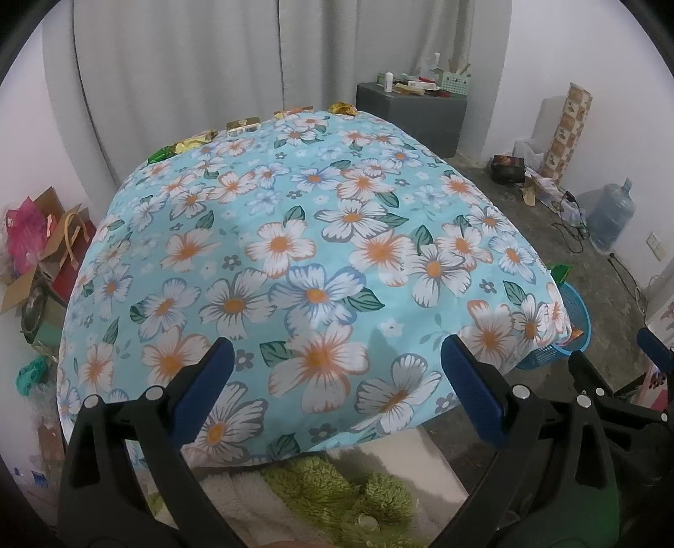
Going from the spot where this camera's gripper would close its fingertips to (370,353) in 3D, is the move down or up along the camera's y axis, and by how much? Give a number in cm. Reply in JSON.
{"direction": "down", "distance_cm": 2.4}

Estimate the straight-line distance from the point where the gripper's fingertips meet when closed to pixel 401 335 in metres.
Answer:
0.07

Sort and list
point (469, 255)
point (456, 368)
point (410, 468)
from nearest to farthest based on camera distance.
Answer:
point (456, 368) < point (410, 468) < point (469, 255)

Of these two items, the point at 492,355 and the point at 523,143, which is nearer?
the point at 492,355

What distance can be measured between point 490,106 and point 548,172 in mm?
582

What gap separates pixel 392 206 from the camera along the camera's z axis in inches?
11.12

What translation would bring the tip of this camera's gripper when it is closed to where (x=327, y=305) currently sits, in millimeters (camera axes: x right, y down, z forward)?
(-9, -6, 71)

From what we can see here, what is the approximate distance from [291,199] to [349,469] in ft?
0.94

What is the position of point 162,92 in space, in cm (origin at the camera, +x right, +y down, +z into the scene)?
(-73.5, -73.4, 69.9)

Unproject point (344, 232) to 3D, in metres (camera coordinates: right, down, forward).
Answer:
(0.006, -0.036, 0.252)

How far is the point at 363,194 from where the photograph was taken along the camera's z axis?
29.6cm

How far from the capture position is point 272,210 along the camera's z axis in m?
0.28

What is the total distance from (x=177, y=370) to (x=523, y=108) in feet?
6.40

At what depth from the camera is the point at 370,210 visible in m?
0.28

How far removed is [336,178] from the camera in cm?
31.8

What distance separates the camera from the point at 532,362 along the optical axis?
1.868 feet

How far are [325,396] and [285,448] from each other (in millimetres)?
48

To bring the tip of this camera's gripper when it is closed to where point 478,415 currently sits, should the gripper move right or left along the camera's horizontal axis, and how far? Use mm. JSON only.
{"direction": "right", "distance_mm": 47}

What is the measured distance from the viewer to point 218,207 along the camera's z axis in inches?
11.31

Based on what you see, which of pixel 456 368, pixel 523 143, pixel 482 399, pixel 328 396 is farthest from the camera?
pixel 523 143

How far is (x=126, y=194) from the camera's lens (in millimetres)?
333

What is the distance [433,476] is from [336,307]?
0.18 m

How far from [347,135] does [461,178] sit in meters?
0.21

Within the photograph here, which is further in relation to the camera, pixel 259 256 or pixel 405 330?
pixel 259 256

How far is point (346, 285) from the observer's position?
214mm

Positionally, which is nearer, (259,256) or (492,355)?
(492,355)

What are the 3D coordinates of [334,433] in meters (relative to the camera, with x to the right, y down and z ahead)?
(-0.003, 0.110, 0.147)
